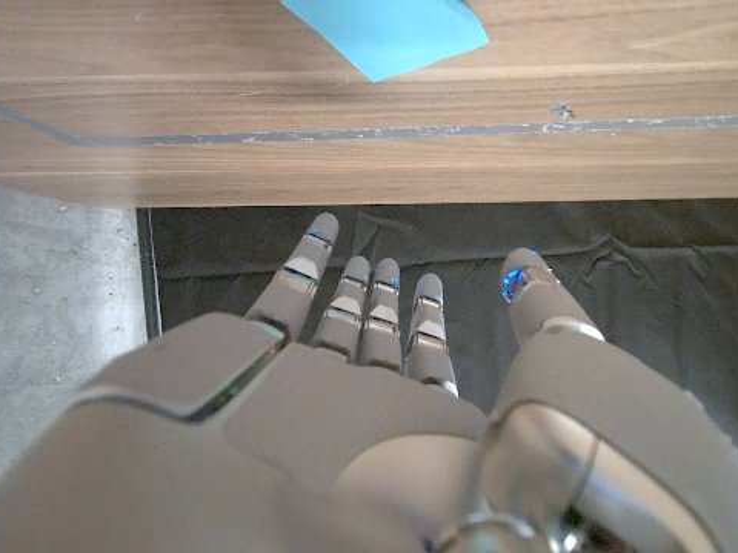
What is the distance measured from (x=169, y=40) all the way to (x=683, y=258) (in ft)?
2.64

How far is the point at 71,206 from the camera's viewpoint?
2.487 feet

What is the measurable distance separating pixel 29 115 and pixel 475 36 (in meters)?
0.41

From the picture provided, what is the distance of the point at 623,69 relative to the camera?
0.24 metres

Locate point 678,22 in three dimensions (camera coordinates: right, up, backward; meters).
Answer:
(0.186, 0.141, -0.194)

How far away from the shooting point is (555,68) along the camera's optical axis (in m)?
0.25

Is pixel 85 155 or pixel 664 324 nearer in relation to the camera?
pixel 85 155

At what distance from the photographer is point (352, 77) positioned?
0.27 meters

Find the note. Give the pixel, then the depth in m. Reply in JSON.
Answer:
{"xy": [386, 31], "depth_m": 0.215}

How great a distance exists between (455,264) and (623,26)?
18.36 inches

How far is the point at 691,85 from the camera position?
10.39 inches

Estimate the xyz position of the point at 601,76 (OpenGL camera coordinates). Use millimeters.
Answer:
(182, 144, -255)

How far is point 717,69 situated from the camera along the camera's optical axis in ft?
0.79

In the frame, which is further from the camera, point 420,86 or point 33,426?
point 33,426

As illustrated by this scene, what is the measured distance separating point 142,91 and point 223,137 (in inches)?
4.05

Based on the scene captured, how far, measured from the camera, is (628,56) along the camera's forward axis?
230 millimetres

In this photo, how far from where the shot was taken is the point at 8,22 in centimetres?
22.0

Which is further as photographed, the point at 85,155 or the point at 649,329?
the point at 649,329
